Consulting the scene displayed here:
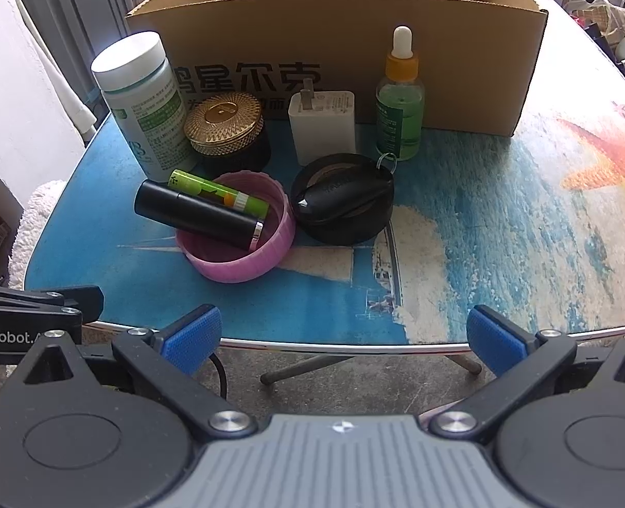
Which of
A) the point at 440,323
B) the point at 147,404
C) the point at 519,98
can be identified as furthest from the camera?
the point at 519,98

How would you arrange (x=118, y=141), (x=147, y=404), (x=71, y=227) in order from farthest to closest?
(x=118, y=141)
(x=71, y=227)
(x=147, y=404)

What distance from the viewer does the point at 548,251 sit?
0.702ft

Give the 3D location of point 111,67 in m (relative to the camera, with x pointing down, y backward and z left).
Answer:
(-0.111, -0.196, 0.127)

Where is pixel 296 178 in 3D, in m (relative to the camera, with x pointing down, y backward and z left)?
(-0.050, -0.252, 0.011)

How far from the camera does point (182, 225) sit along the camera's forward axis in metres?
0.217

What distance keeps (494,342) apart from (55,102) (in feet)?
3.710

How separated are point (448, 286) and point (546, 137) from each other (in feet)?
0.558

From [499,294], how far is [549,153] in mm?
139

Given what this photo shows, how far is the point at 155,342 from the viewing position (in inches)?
3.66

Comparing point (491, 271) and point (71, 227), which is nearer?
point (491, 271)

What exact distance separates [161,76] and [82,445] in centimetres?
23.3

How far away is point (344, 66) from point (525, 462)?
0.261 metres

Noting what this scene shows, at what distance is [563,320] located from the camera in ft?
0.623

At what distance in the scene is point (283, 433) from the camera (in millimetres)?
57

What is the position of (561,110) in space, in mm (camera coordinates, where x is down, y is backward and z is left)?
(-129, -284, -228)

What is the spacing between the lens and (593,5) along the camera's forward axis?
96.7cm

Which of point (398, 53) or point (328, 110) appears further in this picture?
point (328, 110)

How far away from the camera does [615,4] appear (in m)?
0.975

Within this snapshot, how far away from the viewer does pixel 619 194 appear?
228 mm

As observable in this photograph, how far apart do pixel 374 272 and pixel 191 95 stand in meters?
0.212

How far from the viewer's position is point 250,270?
0.714 ft
